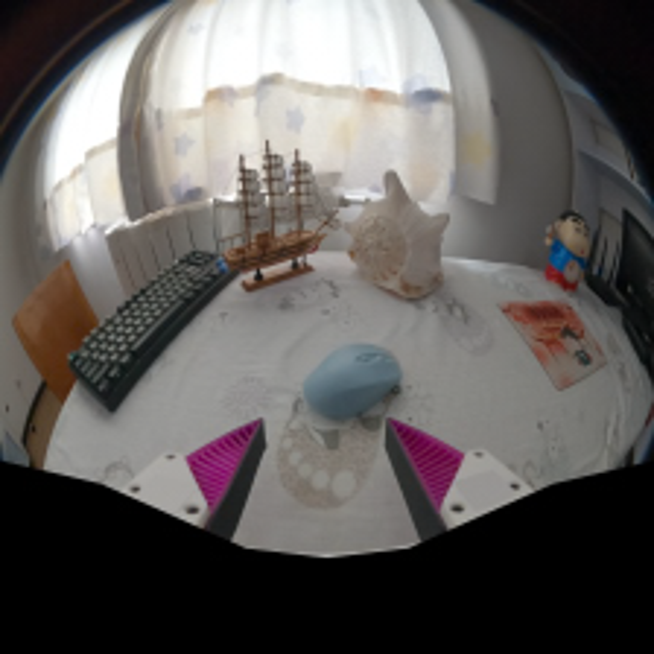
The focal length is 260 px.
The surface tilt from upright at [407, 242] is 20 deg.
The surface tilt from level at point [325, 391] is 39 deg.
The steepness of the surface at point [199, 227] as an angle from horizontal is 90 deg.
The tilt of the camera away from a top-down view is 51 deg.
